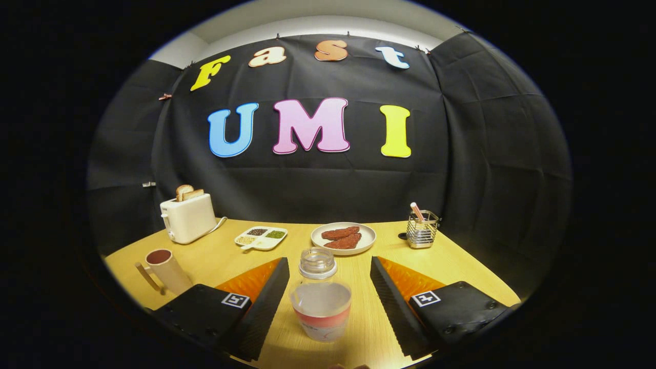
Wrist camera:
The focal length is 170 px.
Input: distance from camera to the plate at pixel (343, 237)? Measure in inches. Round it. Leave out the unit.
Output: 20
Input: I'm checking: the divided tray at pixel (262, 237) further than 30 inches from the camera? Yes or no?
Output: No.
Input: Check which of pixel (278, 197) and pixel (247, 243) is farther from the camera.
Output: pixel (278, 197)
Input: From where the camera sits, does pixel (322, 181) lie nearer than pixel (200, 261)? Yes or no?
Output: No.
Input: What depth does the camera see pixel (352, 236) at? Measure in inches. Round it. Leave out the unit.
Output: 19
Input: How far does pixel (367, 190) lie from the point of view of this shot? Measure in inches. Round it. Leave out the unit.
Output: 29
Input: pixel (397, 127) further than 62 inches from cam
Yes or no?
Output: No.
